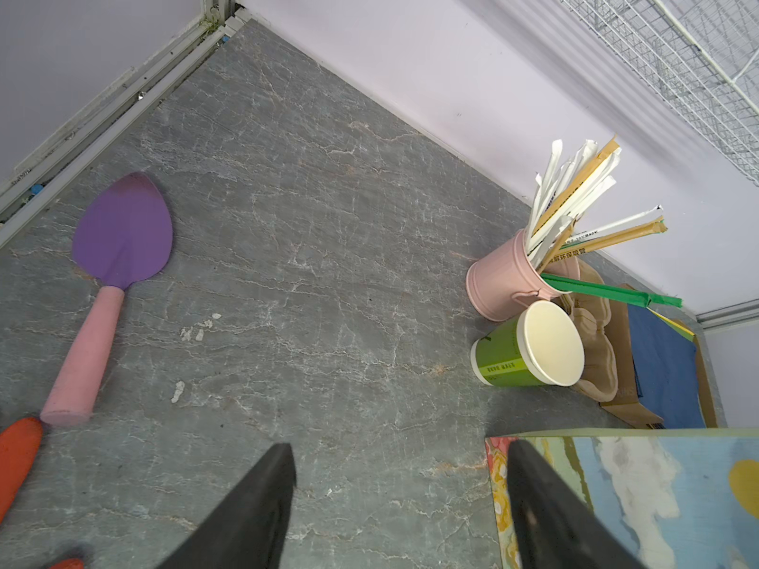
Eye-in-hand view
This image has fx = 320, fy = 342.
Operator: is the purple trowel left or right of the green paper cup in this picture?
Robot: left
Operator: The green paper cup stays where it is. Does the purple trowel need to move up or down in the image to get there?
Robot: down
